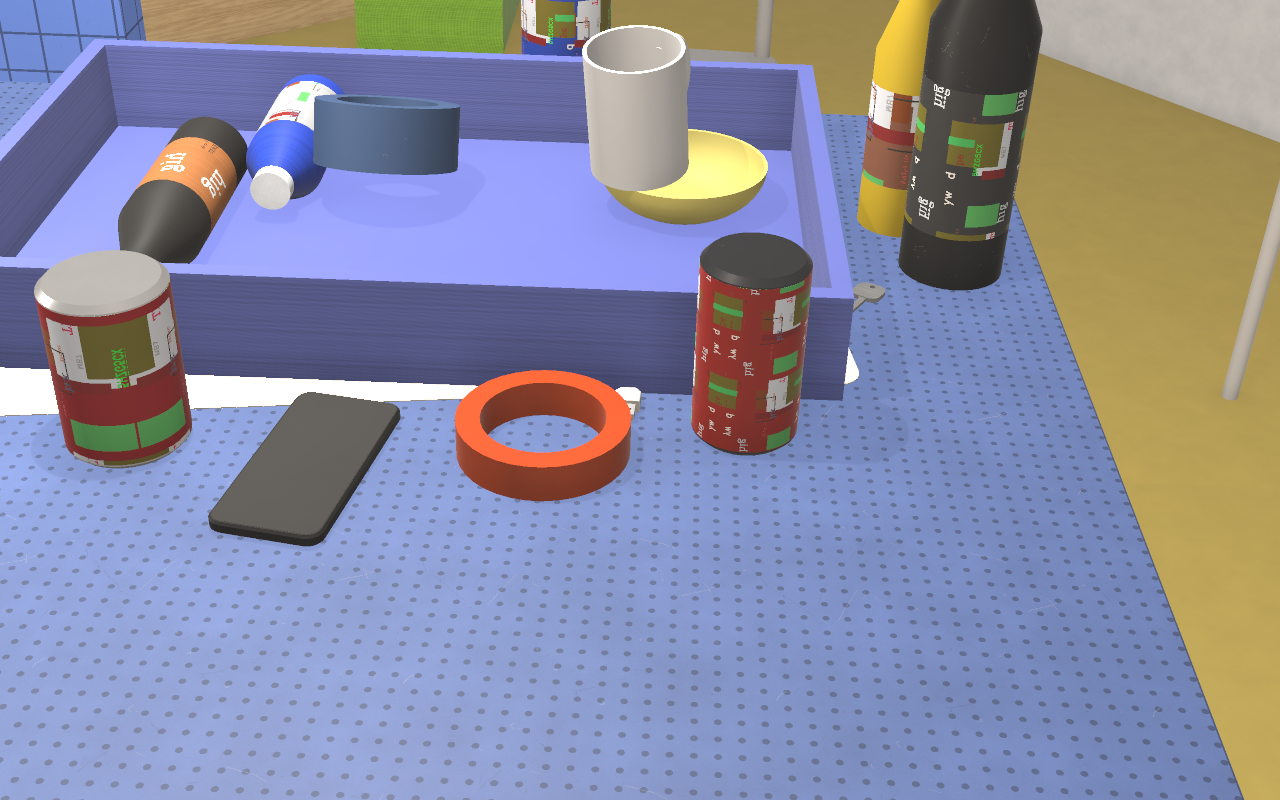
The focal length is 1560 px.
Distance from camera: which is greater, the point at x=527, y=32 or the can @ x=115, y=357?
The point at x=527, y=32.
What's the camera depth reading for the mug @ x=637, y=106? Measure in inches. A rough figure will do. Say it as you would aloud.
Forty-four inches.
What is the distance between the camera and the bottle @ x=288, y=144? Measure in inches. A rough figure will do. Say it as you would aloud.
Forty-seven inches.
